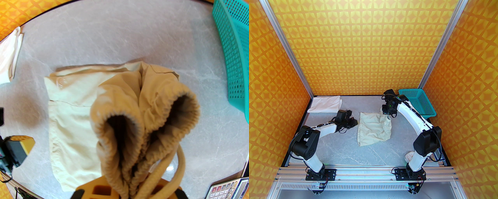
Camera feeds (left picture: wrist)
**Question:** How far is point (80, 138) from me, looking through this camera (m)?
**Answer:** Roughly 0.286 m

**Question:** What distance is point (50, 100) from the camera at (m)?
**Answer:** Roughly 0.291 m

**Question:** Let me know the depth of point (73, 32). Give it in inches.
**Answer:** Roughly 11.0 in

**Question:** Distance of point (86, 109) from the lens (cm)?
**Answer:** Roughly 28.2 cm

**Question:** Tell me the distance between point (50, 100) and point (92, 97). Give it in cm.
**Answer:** Roughly 12.0 cm

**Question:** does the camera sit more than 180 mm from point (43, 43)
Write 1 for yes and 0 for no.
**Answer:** 1

